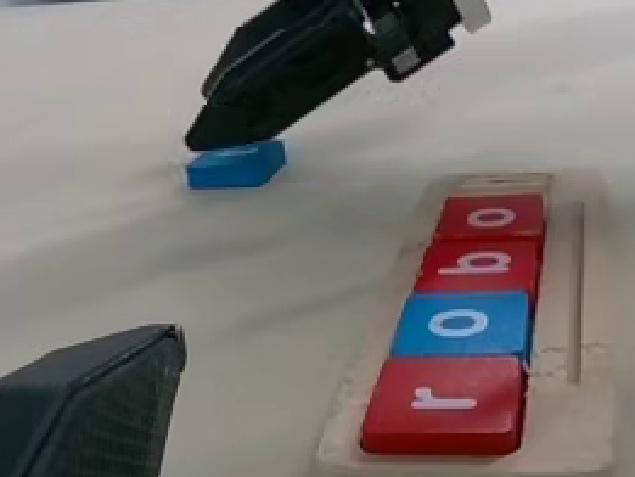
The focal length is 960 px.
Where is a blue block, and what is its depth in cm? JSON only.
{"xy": [444, 324], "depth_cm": 23.4}
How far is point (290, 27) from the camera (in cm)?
32.8
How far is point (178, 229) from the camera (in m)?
0.33
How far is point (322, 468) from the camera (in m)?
0.20
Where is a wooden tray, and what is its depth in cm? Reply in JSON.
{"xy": [563, 463], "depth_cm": 19.0}
